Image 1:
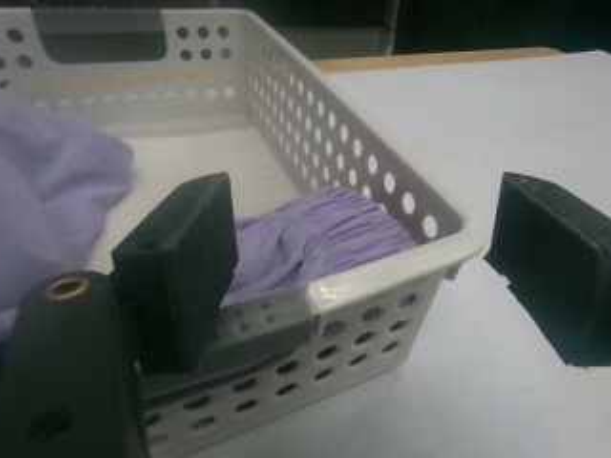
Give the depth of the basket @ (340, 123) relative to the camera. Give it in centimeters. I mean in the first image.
20.4 centimetres
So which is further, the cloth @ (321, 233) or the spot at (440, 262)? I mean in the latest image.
The cloth @ (321, 233)
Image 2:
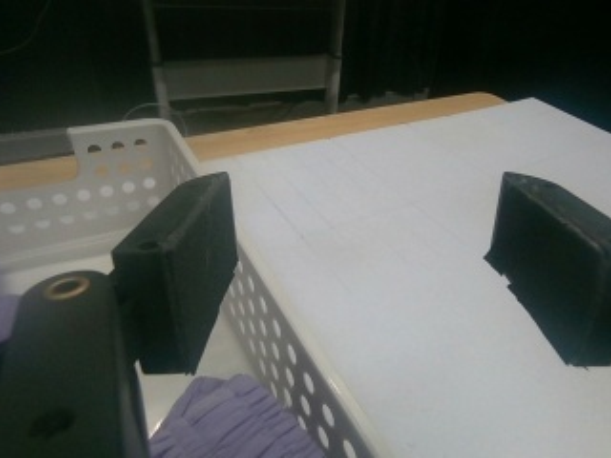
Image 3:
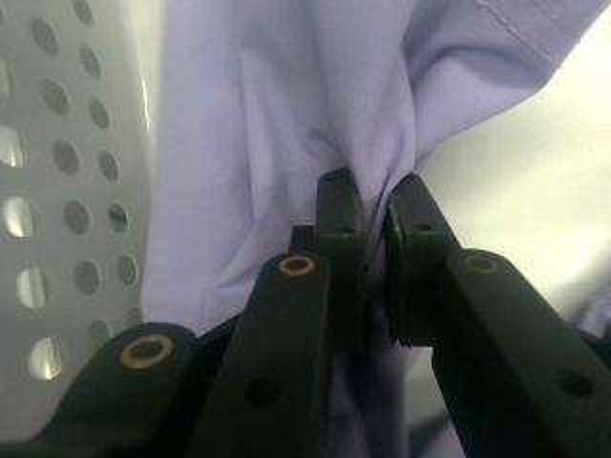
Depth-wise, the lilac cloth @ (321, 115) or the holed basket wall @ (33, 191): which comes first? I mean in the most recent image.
The holed basket wall
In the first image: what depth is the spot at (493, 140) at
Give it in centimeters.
36.3 centimetres
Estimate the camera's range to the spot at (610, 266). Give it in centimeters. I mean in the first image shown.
6.8 centimetres
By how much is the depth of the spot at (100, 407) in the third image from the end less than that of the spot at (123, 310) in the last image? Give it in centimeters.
6.8 centimetres
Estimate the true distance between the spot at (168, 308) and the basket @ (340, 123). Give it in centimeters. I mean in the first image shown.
15.1 centimetres
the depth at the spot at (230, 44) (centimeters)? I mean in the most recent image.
12.6 centimetres
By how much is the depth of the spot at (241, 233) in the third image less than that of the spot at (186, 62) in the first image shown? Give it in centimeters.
19.3 centimetres
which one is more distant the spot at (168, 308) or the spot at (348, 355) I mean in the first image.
The spot at (348, 355)
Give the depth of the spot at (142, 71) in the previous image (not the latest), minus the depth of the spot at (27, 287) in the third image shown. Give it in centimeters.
146.0 centimetres
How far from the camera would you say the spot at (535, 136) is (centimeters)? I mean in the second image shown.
54.0 centimetres
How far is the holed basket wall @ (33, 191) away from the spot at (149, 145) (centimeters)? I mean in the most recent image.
4.8 centimetres
